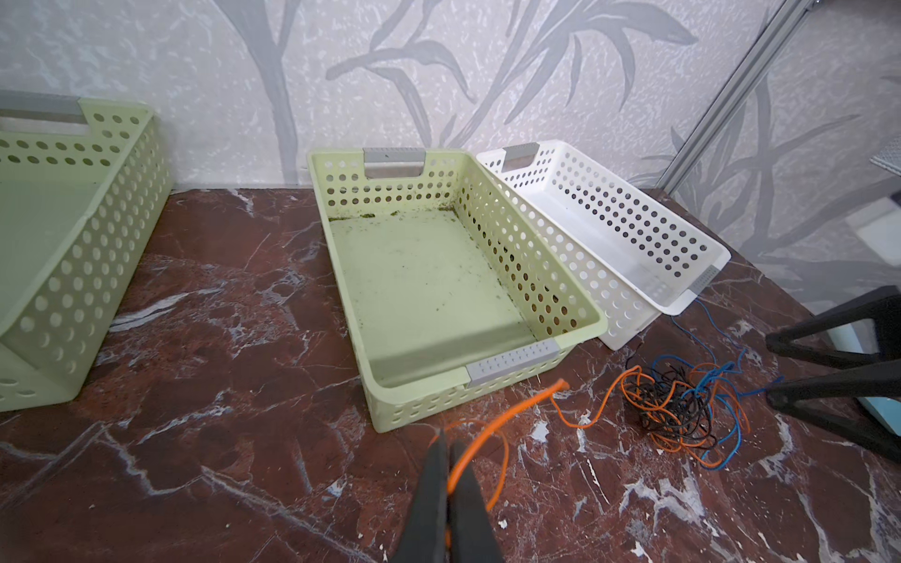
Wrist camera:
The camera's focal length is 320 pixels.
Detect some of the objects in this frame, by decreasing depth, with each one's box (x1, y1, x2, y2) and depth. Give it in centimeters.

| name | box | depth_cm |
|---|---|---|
| white plastic basket | [477, 140, 731, 349] | 49.4 |
| green plastic basket | [308, 149, 607, 432] | 36.3 |
| tangled wire bundle | [620, 365, 750, 469] | 32.3 |

